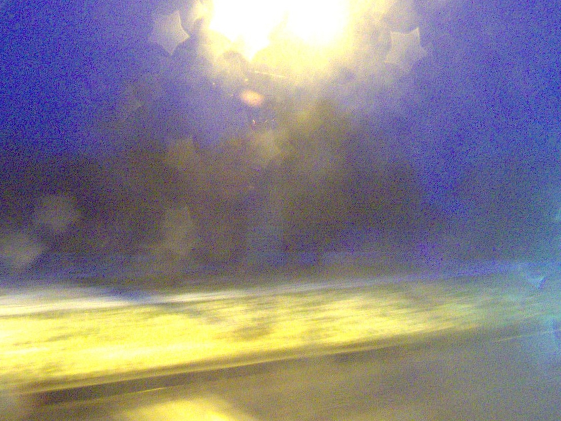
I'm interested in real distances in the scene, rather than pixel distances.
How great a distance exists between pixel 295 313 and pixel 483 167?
3732 centimetres

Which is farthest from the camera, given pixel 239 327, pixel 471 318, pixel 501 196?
pixel 501 196

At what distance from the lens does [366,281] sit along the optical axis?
18.1 m

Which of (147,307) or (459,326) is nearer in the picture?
(459,326)

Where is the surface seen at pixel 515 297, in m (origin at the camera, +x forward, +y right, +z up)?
(13.63, 6.23, -2.24)

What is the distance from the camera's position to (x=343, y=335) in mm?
7296

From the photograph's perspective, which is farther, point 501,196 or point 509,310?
point 501,196

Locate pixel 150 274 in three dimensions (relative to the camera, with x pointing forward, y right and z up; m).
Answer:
(19.92, -5.33, -2.51)

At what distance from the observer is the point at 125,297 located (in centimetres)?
1253

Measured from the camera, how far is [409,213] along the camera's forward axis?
29.8 metres

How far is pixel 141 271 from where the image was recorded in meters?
21.4

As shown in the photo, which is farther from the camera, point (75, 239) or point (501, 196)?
point (75, 239)

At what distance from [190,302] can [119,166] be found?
8.35 metres

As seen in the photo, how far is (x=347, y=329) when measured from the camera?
301 inches

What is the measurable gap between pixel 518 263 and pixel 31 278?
27.0m

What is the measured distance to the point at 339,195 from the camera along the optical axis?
29.0m

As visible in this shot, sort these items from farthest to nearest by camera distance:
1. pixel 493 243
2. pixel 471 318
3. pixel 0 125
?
1. pixel 493 243
2. pixel 0 125
3. pixel 471 318

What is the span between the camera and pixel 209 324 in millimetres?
8297

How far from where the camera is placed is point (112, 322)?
8.13m

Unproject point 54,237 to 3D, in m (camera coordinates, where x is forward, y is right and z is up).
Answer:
(64.22, -30.18, -3.38)

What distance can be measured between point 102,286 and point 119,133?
505 cm

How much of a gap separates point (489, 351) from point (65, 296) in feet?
30.9

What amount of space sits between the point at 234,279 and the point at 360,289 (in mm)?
5006
